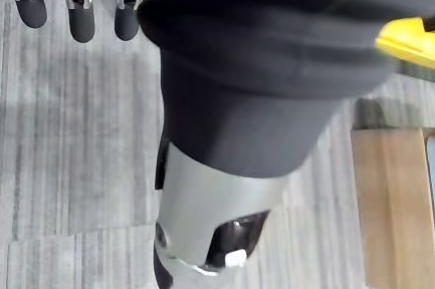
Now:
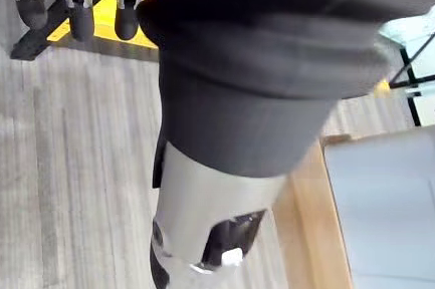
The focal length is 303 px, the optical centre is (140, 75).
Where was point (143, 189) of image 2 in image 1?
hidden
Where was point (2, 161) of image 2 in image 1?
[104, 113]
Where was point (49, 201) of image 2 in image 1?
[141, 153]
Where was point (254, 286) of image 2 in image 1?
[329, 270]
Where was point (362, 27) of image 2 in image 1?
on the gripper
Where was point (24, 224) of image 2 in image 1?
[120, 169]
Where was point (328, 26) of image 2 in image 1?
on the gripper
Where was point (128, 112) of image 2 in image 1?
hidden
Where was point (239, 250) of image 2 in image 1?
on the gripper
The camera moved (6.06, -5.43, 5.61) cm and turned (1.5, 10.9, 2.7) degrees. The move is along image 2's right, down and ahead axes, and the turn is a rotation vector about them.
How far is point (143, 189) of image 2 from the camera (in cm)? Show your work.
In image 1: hidden, so can't triangulate
Estimated depth ≈ 72.8 cm
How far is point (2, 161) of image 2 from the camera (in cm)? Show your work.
In image 1: (104, 113)
Lens distortion: small
Corrected for the turn = (104, 113) rotated by (-1.5, -10.9, -2.7) degrees = (45, 126)
Disparity in x = 45 - 2 = 43 px
Pixels from centre = 45 - 140 = -95 px
Depth = (focal length * move right - pixels from centre * move ahead) / disparity = (303 * 6.06 - (-95) * 5.61) / 43 = (1836.18 - (-532.95)) / 43 = 2369.13 / 43 = 55.1 cm
